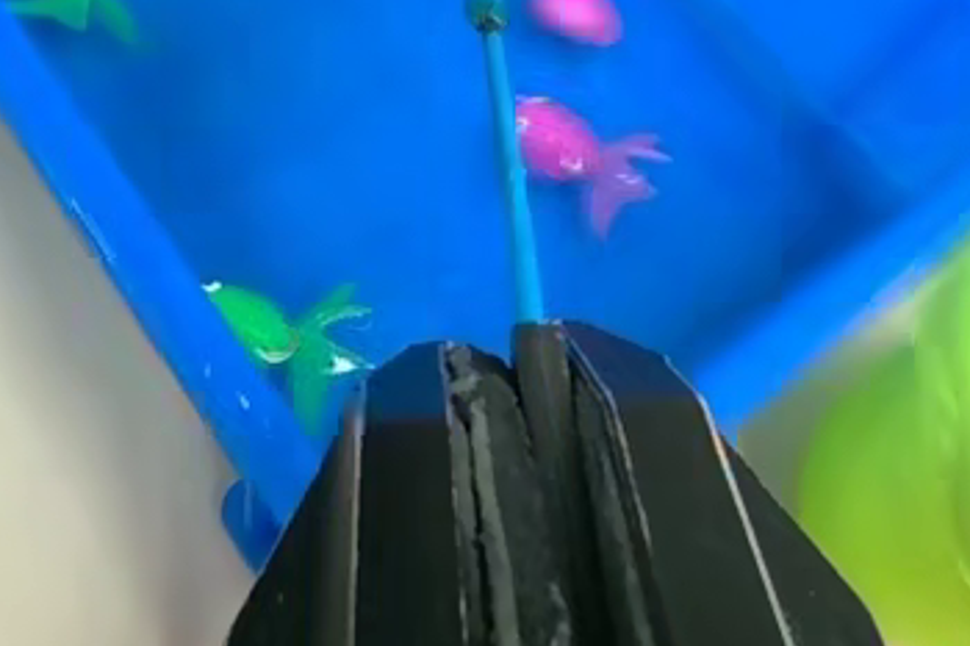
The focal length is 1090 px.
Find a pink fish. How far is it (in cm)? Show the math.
Location: (558, 145)
Endpoints: (534, 98), (639, 197)
Size in pixels = sqrt((639 - 534)^2 + (197 - 98)^2) = 144 px
True size: about 3.5 cm
Depth = focal length * true size / size in pixels = 1090 * 3.5 / 144 = 26.5 cm
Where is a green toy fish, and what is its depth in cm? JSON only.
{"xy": [311, 356], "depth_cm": 22.4}
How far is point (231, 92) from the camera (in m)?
0.246
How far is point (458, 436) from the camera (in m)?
0.073
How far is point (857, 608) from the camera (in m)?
0.064
